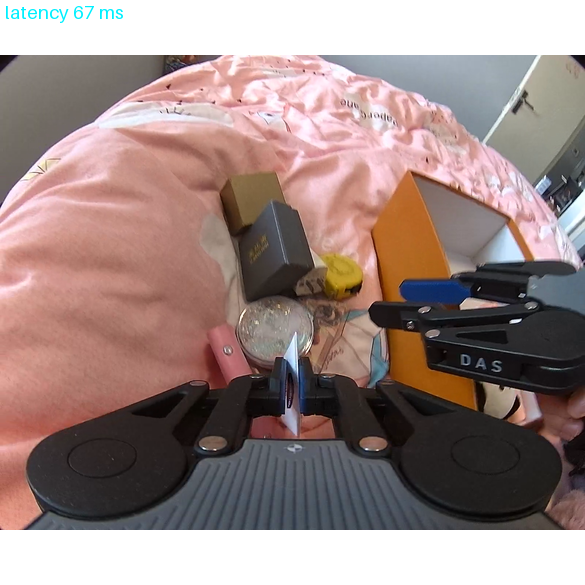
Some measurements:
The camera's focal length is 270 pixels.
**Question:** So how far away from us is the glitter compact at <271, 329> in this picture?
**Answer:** roughly 25.0 centimetres

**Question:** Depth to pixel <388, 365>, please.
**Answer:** roughly 27.5 centimetres

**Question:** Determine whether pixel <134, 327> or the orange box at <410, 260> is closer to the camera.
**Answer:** pixel <134, 327>

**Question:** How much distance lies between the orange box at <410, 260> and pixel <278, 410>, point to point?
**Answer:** roughly 22.9 centimetres

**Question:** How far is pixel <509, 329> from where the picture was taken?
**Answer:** roughly 9.8 centimetres

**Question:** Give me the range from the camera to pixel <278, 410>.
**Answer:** roughly 9.7 centimetres

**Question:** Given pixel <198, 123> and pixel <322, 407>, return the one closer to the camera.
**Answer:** pixel <322, 407>

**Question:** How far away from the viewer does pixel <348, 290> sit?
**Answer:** roughly 28.7 centimetres

